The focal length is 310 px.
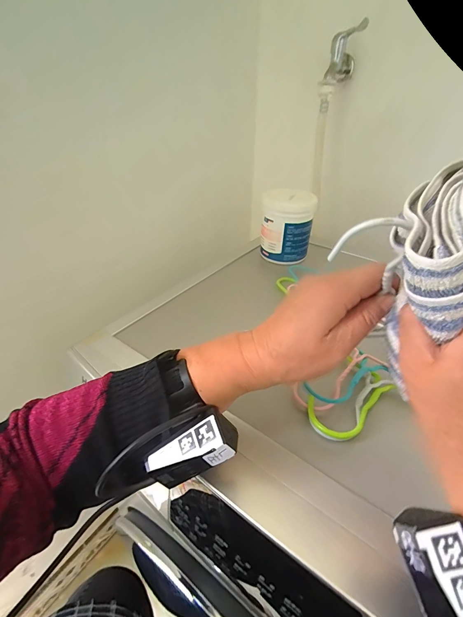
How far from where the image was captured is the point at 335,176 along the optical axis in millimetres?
799

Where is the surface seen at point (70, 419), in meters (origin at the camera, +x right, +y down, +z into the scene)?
(-0.133, 0.092, 0.256)

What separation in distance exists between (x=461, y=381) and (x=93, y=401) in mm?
261

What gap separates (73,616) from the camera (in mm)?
434

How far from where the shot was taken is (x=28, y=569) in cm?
72.1

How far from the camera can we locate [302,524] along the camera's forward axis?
0.338 m

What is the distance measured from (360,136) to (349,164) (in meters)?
0.081

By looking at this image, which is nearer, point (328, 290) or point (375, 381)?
point (328, 290)

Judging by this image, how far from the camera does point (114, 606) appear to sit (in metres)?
0.453

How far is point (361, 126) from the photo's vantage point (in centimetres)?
82.9

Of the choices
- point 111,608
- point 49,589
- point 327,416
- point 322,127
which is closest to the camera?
point 327,416

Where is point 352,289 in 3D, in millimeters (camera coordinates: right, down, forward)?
(87, -13, 221)

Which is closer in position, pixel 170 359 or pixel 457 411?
pixel 457 411

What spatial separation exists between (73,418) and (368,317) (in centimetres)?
24.9

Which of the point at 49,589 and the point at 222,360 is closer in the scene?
the point at 222,360

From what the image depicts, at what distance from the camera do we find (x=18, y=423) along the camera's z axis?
25.5 cm

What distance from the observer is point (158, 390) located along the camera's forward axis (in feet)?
0.813

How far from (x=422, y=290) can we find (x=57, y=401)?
291 mm

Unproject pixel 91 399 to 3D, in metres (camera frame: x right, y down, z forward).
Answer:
(-0.119, 0.077, 0.262)

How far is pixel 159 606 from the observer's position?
30.29 inches

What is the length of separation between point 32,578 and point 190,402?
2.815 feet

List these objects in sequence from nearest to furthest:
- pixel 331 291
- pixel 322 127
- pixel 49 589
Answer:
pixel 331 291, pixel 322 127, pixel 49 589

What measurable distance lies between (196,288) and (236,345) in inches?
11.20
